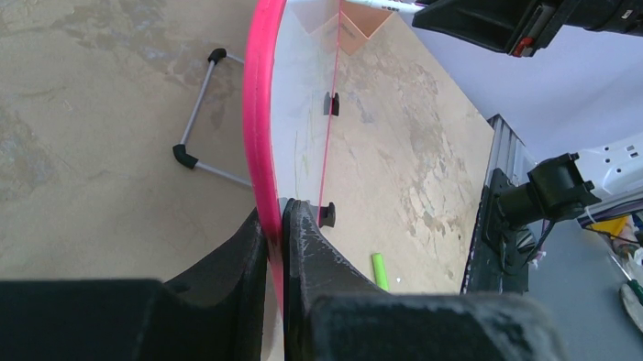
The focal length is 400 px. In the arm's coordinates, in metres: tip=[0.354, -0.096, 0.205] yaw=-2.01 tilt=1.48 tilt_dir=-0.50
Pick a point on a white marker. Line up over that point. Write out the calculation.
White marker: pixel (381, 4)
Spot straight below the gripper: (139, 311)
Error right in the picture ≈ 0.095 m
Error up in the picture ≈ 0.224 m
Picture right, in the arm's axes = (cos(yaw), sin(yaw)) = (cos(-2.01), sin(-2.01)) = (-0.425, -0.905)
Picture up, in the arm's axes = (-sin(yaw), cos(yaw)) = (0.905, -0.425)
Move = error right * picture right + error up * picture up = 0.095 * (-0.425, -0.905) + 0.224 * (0.905, -0.425) = (0.162, -0.181) m
Goal = tip + move = (0.354, -0.096) + (0.162, -0.181) = (0.516, -0.277) m
Length of the move = sqrt(0.162^2 + (-0.181)^2) = 0.243 m
Already lined up (within 0.02 m)? 0.243 >= 0.02, so no
